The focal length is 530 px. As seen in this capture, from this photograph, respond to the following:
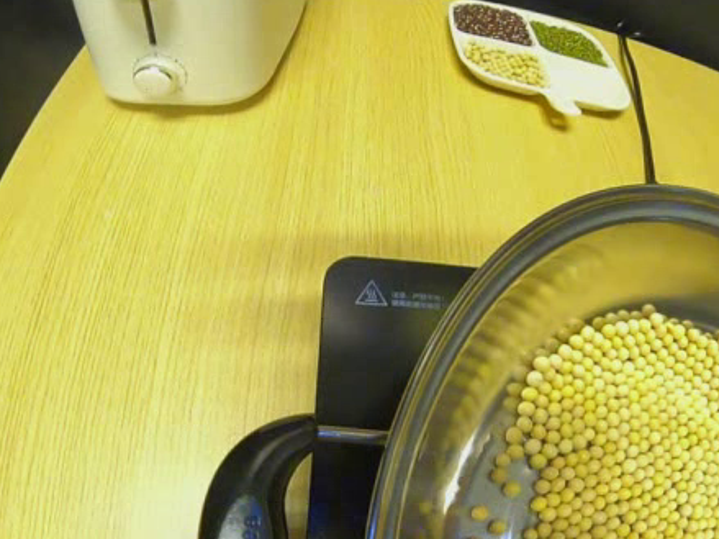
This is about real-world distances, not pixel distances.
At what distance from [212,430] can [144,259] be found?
4.69 inches

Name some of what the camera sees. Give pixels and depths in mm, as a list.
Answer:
- induction cooktop (370, 333): 217 mm

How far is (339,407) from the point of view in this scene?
0.652ft

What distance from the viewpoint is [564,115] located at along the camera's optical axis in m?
0.397

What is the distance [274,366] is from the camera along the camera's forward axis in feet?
0.845

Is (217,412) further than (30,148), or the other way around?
(30,148)

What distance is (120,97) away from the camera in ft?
1.108

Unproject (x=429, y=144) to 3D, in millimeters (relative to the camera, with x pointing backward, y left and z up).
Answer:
(-355, -50, 99)

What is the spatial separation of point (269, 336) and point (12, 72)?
1.063 feet

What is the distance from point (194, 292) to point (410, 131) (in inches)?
7.74

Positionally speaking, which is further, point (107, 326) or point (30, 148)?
point (30, 148)

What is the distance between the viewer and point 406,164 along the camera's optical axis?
0.342 m

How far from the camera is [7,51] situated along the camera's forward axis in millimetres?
313

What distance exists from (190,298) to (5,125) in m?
0.240

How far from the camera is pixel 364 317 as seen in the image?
8.72 inches

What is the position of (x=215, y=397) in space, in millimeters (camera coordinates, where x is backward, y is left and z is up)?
(-245, 71, -71)

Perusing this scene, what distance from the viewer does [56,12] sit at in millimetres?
366

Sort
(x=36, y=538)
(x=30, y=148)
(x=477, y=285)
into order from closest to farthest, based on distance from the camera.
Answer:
1. (x=477, y=285)
2. (x=36, y=538)
3. (x=30, y=148)
